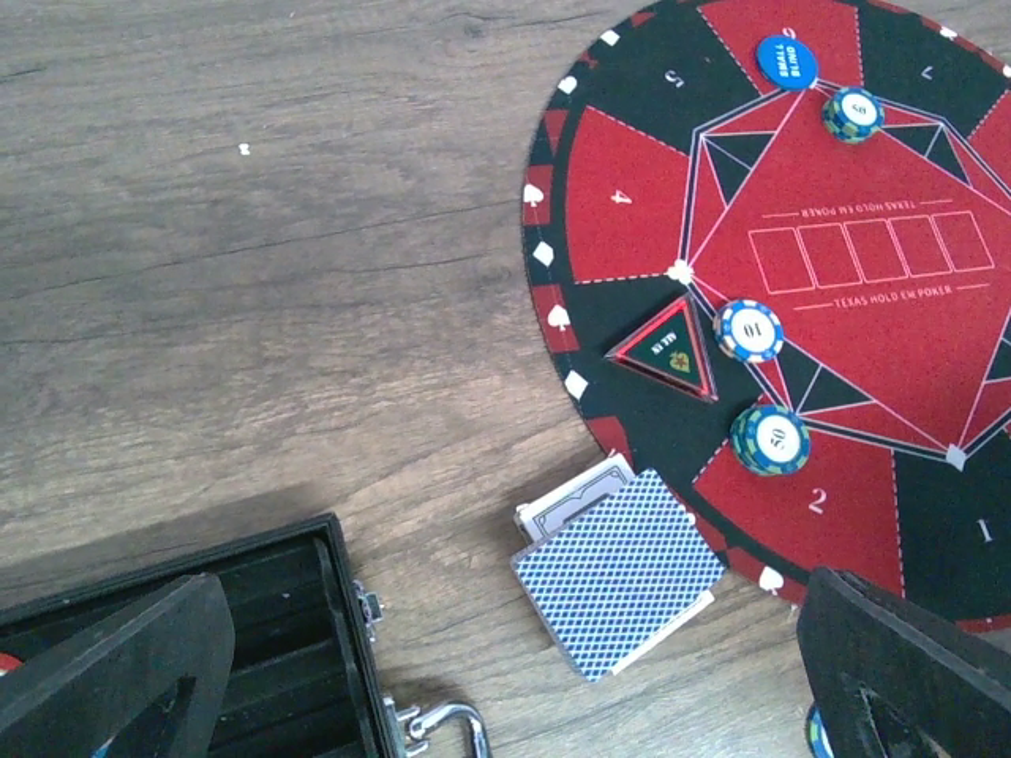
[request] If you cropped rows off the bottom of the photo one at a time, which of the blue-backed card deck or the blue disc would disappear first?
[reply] The blue-backed card deck.
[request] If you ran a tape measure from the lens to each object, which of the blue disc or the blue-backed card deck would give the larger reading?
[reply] The blue disc.
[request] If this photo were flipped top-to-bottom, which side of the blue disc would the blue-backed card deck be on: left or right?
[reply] Left.
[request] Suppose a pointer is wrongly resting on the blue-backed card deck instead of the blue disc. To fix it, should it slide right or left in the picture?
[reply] Right.
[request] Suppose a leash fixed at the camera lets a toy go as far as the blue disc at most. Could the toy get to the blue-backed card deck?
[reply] Yes.
